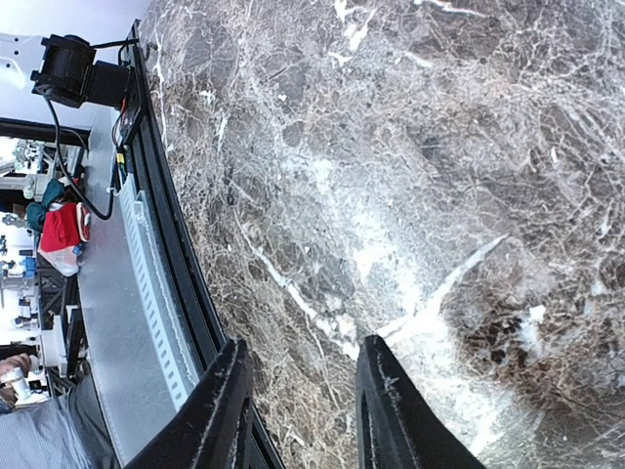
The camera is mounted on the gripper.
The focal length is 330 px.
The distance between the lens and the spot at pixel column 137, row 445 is 14.8 inches.
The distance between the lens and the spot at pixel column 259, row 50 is 8.5 inches.
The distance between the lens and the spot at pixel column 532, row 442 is 3.6 inches.
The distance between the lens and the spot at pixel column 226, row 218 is 9.0 inches.
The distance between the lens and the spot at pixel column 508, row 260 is 4.3 inches.
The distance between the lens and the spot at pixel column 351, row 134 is 6.3 inches.
